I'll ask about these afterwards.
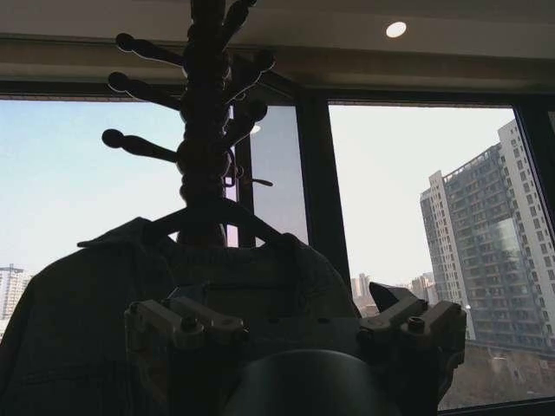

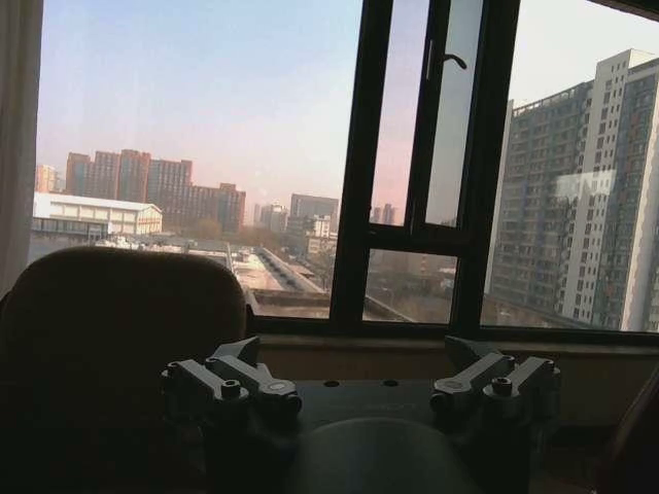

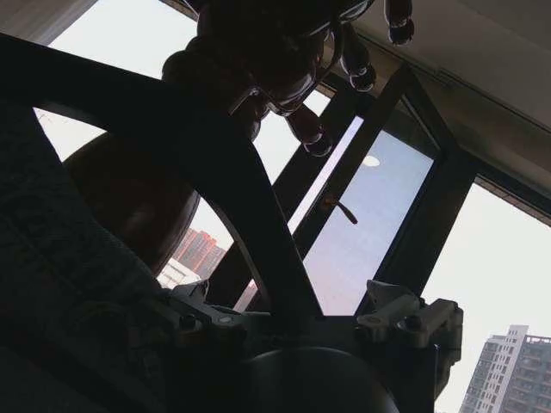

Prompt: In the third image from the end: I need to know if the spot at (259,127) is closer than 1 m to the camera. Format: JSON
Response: {"estimate": false}

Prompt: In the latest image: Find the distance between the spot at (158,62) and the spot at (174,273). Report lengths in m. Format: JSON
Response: {"estimate_m": 0.82}

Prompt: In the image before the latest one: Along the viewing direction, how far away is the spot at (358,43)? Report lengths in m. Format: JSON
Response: {"estimate_m": 1.43}

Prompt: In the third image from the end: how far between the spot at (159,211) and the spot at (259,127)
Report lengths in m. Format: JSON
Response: {"estimate_m": 0.56}

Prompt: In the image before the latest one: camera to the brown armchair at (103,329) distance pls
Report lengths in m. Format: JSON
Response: {"estimate_m": 0.68}

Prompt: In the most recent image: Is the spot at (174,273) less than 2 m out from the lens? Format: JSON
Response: {"estimate": true}

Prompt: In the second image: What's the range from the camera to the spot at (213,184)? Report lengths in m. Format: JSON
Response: {"estimate_m": 1.32}

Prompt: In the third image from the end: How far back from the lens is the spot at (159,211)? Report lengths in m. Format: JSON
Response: {"estimate_m": 1.40}

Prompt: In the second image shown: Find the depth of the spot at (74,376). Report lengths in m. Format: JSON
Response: {"estimate_m": 0.66}

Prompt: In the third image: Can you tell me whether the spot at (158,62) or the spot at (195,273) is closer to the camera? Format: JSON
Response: {"estimate": "spot at (195,273)"}

